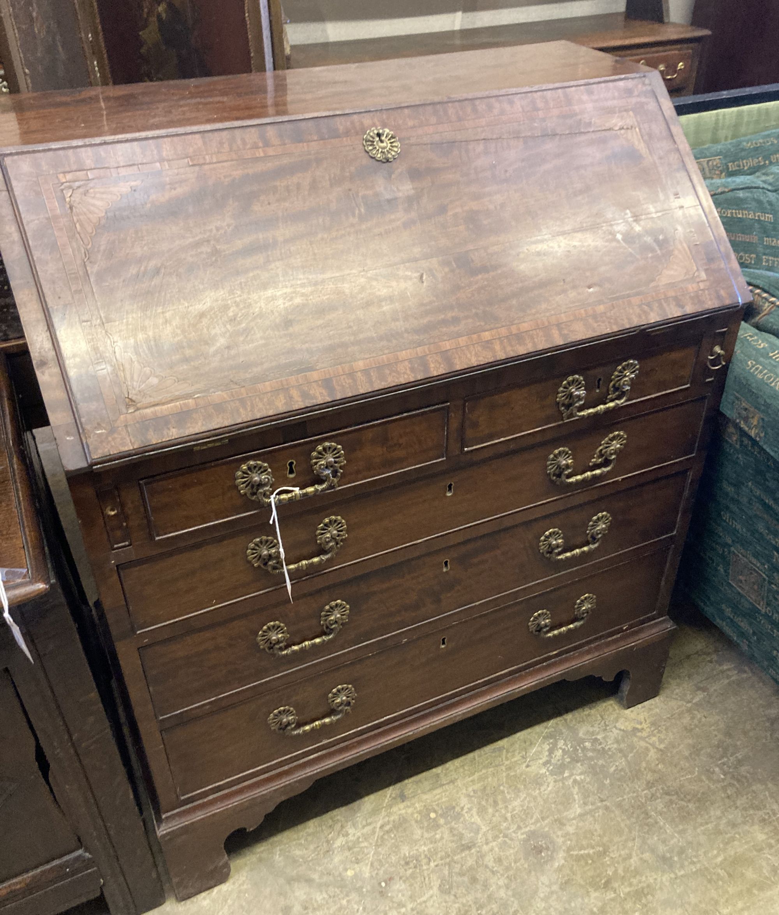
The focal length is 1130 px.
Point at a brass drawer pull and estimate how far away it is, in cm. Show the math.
Pixel: (264, 480)
Edges: (238, 489), (345, 464)
Size in the image = √((345 − 238)² + (489 − 464)²) = 110 px
Actual size ≈ 14.1 cm
Depth = focal length × actual size ÷ size in the image = 1130 × 14.1 ÷ 110 = 144.8 cm
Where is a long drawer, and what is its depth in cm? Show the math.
Pixel: (399, 513)
Edges: (129, 600), (701, 417)
Size in the image = √((701 − 129)² + (600 − 417)²) = 601 px
Actual size ≈ 84.2 cm
Depth = focal length × actual size ÷ size in the image = 1130 × 84.2 ÷ 601 = 158.3 cm
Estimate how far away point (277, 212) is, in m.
1.461
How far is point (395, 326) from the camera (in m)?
1.477
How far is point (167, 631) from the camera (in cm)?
150.8
